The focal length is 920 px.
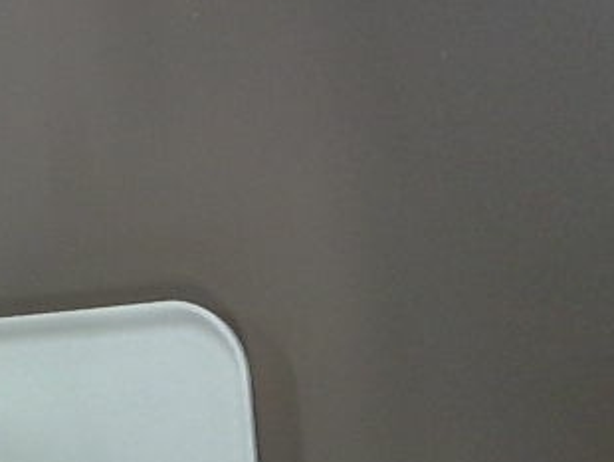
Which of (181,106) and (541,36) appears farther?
(181,106)

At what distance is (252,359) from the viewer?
40.2 centimetres

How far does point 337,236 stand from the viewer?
0.39 m

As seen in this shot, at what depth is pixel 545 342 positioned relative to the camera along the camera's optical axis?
1.196 feet

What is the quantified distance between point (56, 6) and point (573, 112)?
9.78 inches

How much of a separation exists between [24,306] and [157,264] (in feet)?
0.25

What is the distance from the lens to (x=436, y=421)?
377 mm

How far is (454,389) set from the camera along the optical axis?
1.231 ft

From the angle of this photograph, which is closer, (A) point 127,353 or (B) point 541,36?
(B) point 541,36

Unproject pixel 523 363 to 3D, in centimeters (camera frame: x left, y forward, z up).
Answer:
(-8.2, 36.7, -5.0)

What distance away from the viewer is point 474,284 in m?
0.37

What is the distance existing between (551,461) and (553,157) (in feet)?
0.37

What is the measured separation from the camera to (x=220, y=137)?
41.0 cm

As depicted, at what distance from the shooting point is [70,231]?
0.43m

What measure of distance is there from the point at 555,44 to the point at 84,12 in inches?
8.66

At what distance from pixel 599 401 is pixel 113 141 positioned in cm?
23.4

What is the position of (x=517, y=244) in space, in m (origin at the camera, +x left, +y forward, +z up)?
(-0.081, 0.368, -0.005)

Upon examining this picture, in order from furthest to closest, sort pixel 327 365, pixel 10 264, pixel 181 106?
pixel 10 264, pixel 181 106, pixel 327 365

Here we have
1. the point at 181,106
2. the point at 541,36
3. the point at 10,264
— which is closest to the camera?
the point at 541,36

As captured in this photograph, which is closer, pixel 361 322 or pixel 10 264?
pixel 361 322

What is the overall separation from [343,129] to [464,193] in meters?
0.06

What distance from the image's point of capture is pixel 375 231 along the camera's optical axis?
0.39 metres

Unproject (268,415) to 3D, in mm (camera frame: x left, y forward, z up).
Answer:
(17, 400, -78)
